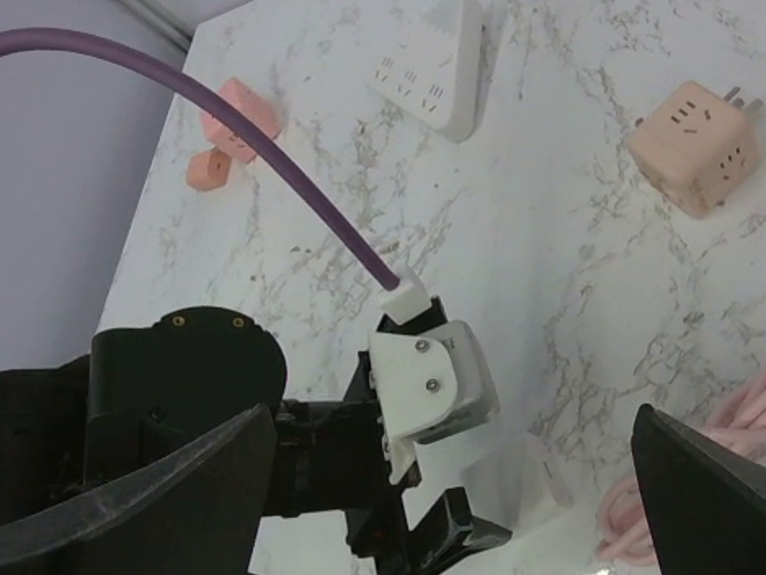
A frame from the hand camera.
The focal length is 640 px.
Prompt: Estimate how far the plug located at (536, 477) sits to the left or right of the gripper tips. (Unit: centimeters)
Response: About 5.4 centimeters right, I think.

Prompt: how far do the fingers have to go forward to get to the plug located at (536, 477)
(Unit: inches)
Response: 4.8 inches more.

